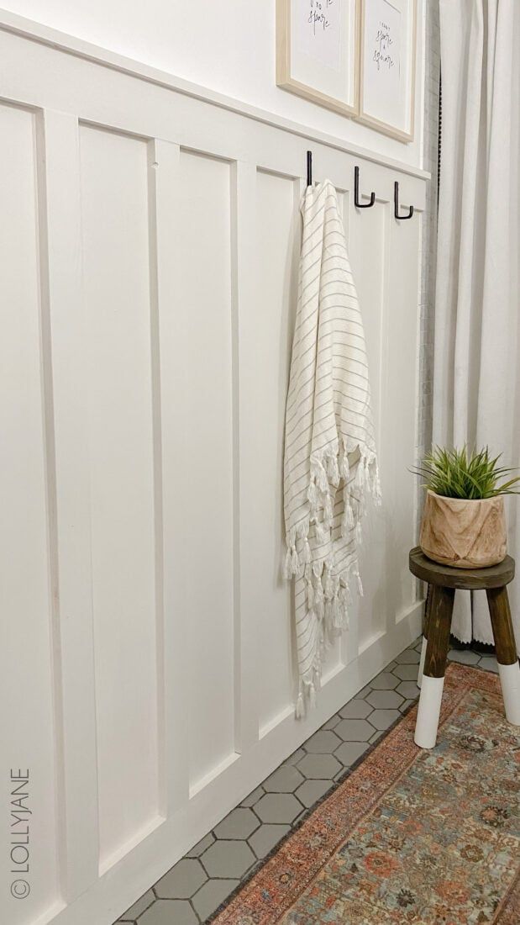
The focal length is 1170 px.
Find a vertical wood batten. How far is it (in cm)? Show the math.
Position in the image: (70, 499)
Endpoints: (59, 116), (76, 893)
Size in the image = √((76 − 59)² + (893 − 116)²) = 777 px
True size ≈ 138.4 cm
Distance = focal length × true size / size in the image = 1170 × 138.4 / 777 = 208.4 cm
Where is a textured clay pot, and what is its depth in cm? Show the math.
Position in the image: (464, 531)
Endpoints: (422, 524), (506, 539)
Size in the image = √((506 − 422)² + (539 − 524)²) = 85 px
True size ≈ 20.0 cm
Distance = focal length × true size / size in the image = 1170 × 20.0 / 85 = 275.3 cm
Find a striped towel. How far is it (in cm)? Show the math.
Position in the image: (324, 440)
Endpoints: (302, 713), (328, 181)
Size in the image = √((328 − 302)² + (713 − 181)²) = 533 px
True size ≈ 117.8 cm
Distance = focal length × true size / size in the image = 1170 × 117.8 / 533 = 258.6 cm
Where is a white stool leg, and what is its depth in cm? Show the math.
Position in the image: (434, 666)
Endpoints: (425, 747), (443, 589)
Size in the image = √((443 − 425)² + (747 − 589)²) = 159 px
True size ≈ 37.9 cm
Distance = focal length × true size / size in the image = 1170 × 37.9 / 159 = 278.9 cm
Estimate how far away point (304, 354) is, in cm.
255.0
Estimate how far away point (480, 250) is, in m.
3.201
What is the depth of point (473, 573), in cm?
272.1
